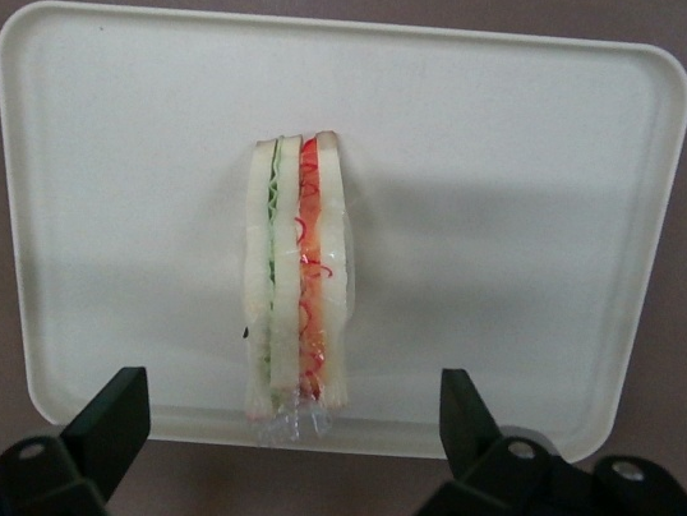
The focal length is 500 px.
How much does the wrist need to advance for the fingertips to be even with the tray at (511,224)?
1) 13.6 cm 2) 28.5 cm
1
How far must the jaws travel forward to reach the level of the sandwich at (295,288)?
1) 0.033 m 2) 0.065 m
2
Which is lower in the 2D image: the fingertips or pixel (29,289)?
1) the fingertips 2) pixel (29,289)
1
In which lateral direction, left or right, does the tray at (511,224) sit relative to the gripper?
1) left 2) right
2
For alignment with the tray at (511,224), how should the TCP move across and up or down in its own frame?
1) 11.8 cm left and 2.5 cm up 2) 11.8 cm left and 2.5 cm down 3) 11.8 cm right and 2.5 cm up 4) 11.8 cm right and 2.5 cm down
3
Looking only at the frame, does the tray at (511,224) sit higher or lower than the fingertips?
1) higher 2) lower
1
